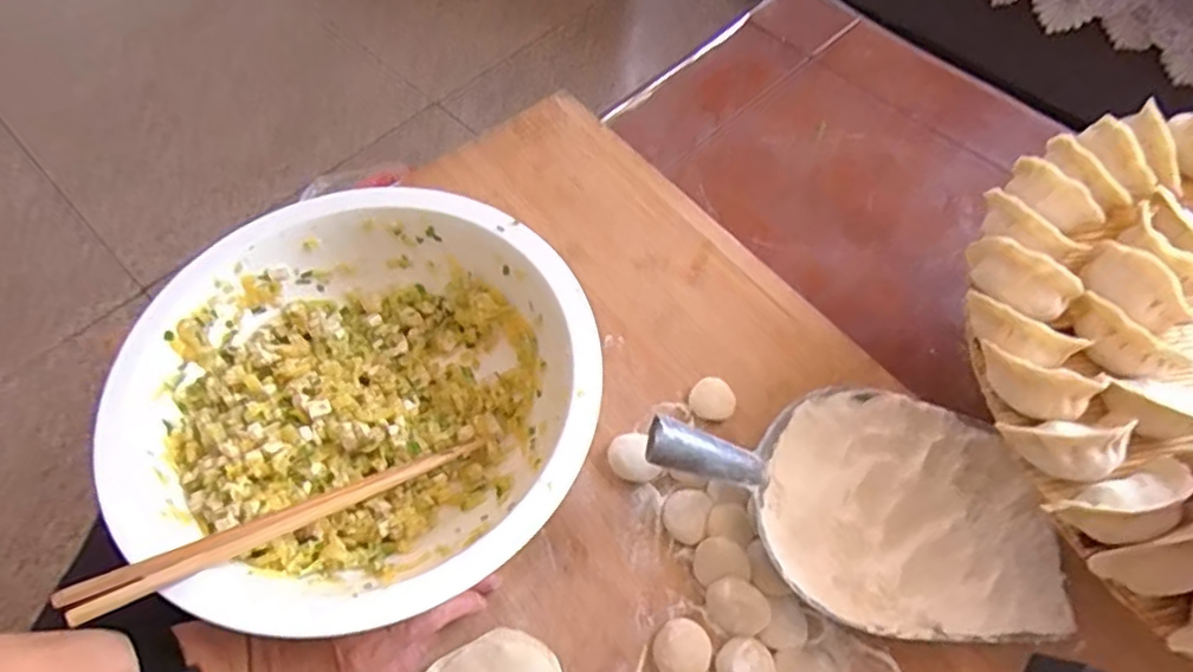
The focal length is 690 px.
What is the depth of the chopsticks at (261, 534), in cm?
39.2
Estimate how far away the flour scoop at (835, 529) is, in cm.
43.6
